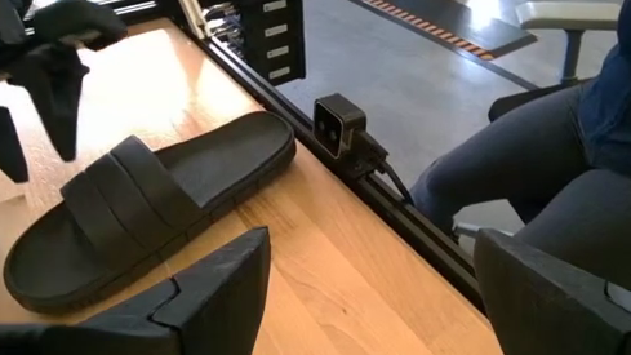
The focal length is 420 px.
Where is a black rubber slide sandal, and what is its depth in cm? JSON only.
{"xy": [146, 196], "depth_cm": 29.0}
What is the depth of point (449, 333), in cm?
27.9
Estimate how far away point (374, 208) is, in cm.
36.3
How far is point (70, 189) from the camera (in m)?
0.30
